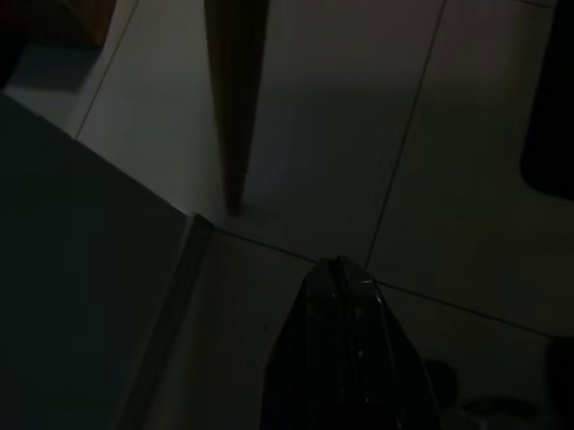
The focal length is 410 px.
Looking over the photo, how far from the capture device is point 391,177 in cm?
68.1

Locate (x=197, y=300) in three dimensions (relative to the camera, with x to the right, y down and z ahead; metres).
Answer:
(-0.143, 0.138, 0.666)

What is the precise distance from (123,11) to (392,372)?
928mm

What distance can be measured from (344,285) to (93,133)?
0.780 metres

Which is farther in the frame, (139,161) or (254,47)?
(139,161)

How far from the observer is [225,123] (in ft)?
1.413

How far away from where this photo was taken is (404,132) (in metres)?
0.696

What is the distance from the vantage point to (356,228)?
67.0cm

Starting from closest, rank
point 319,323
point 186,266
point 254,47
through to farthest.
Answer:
point 319,323
point 254,47
point 186,266

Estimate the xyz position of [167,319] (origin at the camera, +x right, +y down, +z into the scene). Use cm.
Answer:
(-17.8, 15.6, 62.0)

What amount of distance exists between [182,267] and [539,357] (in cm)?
55.8

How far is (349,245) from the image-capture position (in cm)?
66.5

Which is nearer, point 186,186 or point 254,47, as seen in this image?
point 254,47

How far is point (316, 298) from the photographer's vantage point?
3.27 inches

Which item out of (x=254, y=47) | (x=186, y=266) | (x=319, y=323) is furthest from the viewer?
(x=186, y=266)

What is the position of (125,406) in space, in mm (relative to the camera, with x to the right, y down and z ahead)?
(-234, 278, 598)

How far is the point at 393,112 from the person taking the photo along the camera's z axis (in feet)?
2.310

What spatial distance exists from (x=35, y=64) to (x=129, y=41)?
195mm

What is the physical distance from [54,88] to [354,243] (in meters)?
0.636

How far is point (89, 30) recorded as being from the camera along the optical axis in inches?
30.95

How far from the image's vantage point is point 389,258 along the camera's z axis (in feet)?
2.164

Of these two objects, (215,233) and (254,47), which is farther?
(215,233)

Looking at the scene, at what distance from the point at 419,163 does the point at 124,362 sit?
544 millimetres
